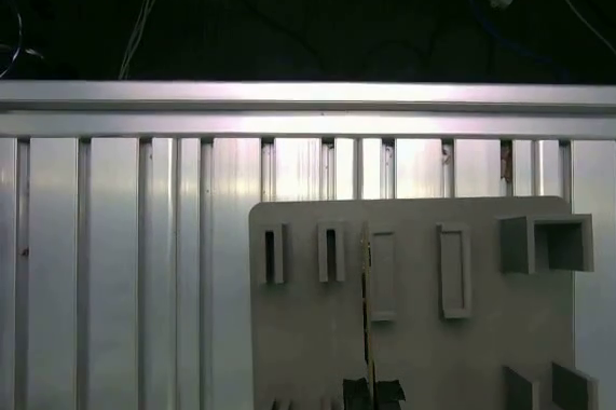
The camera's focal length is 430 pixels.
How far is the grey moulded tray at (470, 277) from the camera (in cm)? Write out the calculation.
Actual size ≈ 20.7 cm
Edge pixels: (252, 325), (572, 318)
Size in the image = √((572 − 252)² + (325 − 318)²) = 320 px
Depth = focal length × actual size ÷ size in the image = 430 × 20.7 ÷ 320 = 27.8 cm
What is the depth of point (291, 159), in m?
0.281
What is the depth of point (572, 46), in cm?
111.9
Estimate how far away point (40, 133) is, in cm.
27.6
